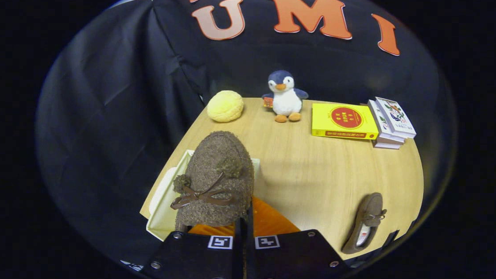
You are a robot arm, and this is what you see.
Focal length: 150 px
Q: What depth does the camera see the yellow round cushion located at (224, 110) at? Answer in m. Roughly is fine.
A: 0.59
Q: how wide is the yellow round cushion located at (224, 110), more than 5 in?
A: yes
